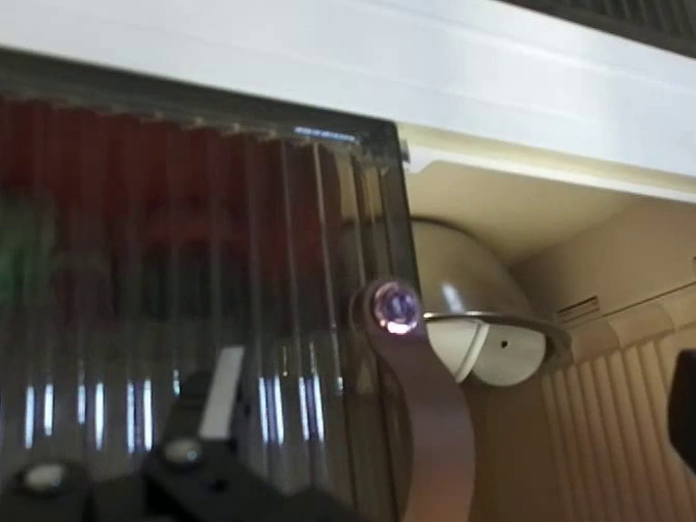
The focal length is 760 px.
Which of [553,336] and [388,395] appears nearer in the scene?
[388,395]

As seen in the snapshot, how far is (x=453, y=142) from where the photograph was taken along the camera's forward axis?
269 mm

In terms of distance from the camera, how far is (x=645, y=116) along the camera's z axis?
1.034ft

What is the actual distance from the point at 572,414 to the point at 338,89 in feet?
1.075

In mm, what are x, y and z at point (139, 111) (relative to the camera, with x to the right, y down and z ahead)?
(-59, -42, 215)

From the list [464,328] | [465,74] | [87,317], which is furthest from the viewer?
[464,328]

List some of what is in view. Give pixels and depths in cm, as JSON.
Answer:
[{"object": "metal bowl", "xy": [481, 273], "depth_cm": 41.9}]

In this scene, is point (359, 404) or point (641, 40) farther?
point (641, 40)

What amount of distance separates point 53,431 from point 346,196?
0.370 feet

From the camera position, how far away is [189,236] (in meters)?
0.212

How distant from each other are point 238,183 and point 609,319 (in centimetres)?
31.6

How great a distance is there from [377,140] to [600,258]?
0.267 m

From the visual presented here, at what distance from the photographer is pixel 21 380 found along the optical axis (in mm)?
178

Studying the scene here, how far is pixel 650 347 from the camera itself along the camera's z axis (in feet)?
1.456

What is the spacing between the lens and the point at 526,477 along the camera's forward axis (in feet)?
1.726

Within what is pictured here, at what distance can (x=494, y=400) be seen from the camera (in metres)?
0.560

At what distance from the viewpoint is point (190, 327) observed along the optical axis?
203mm

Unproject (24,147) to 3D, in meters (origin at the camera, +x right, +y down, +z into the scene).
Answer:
(-0.085, -0.030, 0.197)
